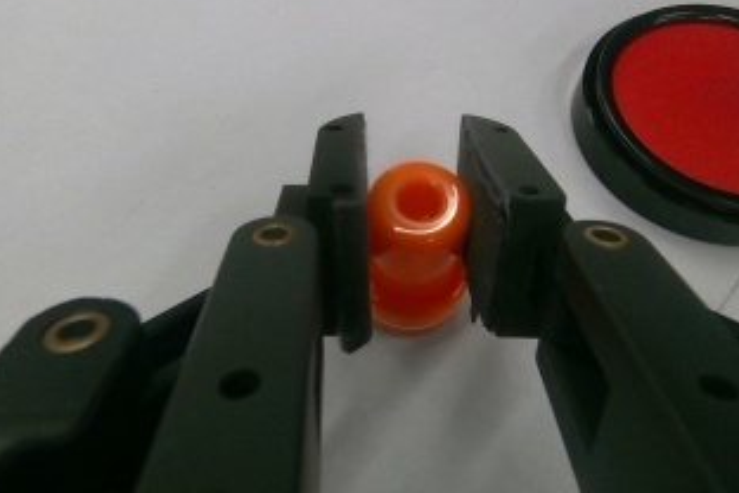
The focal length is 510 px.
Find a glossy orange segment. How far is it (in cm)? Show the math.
Location: (420, 202)
Edge pixels: (420, 162), (420, 333)
Size in the image = 333 - 162 = 171 px
Actual size: about 3.4 cm
Distance = focal length * actual size / size in the image = 510 * 3.4 / 171 = 10.1 cm
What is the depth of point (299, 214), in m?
0.09
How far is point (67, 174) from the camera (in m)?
0.13
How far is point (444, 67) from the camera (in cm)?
14.6
